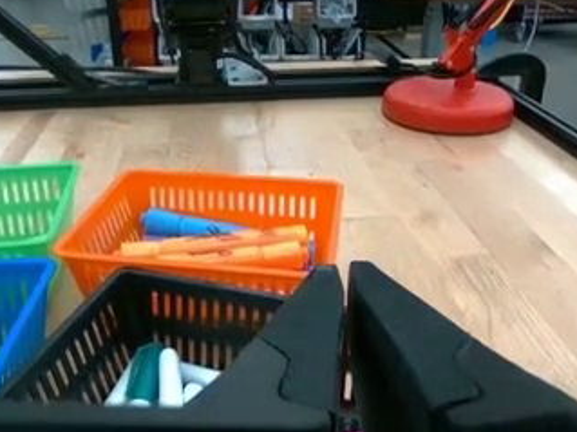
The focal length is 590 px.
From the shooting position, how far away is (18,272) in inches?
12.10

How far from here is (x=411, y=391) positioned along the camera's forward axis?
2.70 inches

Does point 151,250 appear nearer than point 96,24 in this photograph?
Yes

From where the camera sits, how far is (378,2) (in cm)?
238.6

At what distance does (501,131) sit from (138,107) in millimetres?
420

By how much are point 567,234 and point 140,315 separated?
324mm

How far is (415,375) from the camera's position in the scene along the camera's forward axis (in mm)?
67

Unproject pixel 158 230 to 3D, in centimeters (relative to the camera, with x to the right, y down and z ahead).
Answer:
(-8.9, 0.9, 40.4)

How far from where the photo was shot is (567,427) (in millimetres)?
38

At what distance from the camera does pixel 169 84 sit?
2.422ft

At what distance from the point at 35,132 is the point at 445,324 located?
63.2 cm

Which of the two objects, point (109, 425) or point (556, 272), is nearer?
point (109, 425)

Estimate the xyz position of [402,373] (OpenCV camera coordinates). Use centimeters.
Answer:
(1.4, 1.9, 7.1)

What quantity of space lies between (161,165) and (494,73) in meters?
0.468

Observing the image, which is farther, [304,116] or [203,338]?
[304,116]

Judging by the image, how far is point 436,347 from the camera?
0.238 feet

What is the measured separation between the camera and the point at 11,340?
9.90 inches

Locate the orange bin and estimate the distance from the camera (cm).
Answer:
[207, 185], 40.8 cm
